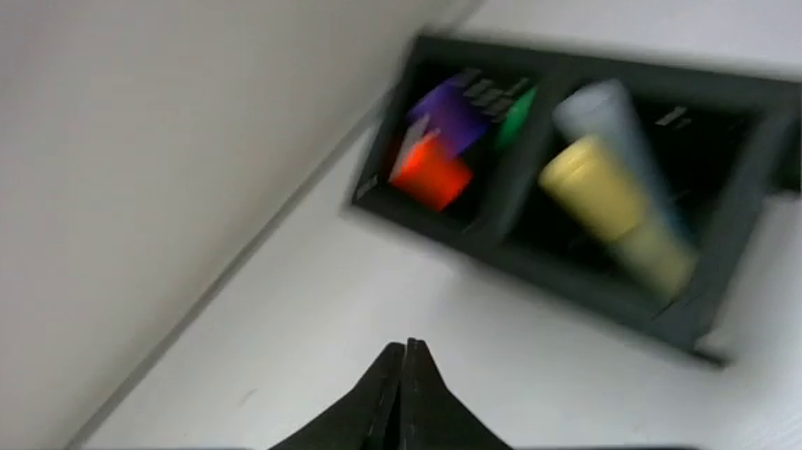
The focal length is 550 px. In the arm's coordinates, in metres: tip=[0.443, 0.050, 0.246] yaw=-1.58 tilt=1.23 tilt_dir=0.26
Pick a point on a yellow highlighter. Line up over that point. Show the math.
Yellow highlighter: at (588, 184)
Where the gripper would land: (639, 392)
Gap right in the image ~ 0.023 m (measured parallel to the ground, though from here the point appears left of the landing spot)
Gap up in the image ~ 0.078 m
Image right, in the arm's axes = (cos(yaw), sin(yaw)) = (cos(-1.58), sin(-1.58)) = (-0.009, -1.000)
Image up, in the arm's axes = (-sin(yaw), cos(yaw)) = (1.000, -0.009)
Move = gap right * image right + gap up * image up = 0.023 * (-0.009, -1.000) + 0.078 * (1.000, -0.009) = (0.078, -0.024) m
New position = tip + move = (0.443, 0.050) + (0.078, -0.024) = (0.521, 0.026) m
Length of the move = sqrt(0.078**2 + (-0.024)**2) = 0.082 m
Lined up already (within 0.02 m)? 0.082 >= 0.02, so no
